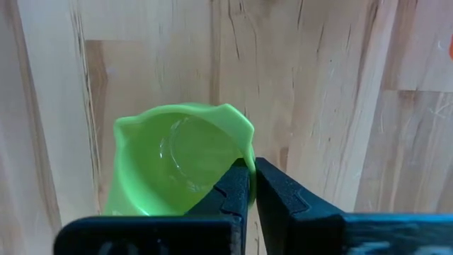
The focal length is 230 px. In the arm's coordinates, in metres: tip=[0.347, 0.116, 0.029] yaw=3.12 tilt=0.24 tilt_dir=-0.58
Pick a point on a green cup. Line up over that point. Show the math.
Green cup: pixel (181, 142)
Spot straight below the gripper: (259, 144)
Error right in the picture ≈ -0.040 m
Error up in the picture ≈ 0.006 m
Picture right, in the arm's axes = (cos(yaw), sin(yaw)) = (cos(3.12), sin(3.12)) = (-1.000, 0.022)
Picture up, in the arm's axes = (-sin(yaw), cos(yaw)) = (-0.022, -1.000)
Move = error right × picture right + error up × picture up = -0.040 × (-1.000, 0.022) + 0.006 × (-0.022, -1.000) = (0.040, -0.007) m
Target = tip + move = (0.347, 0.116) + (0.040, -0.007) = (0.387, 0.109) m
Length of the move = √(0.040² + (-0.007)²) = 0.041 m
Lined up already (within 0.02 m)? 0.041 ≥ 0.02, so no
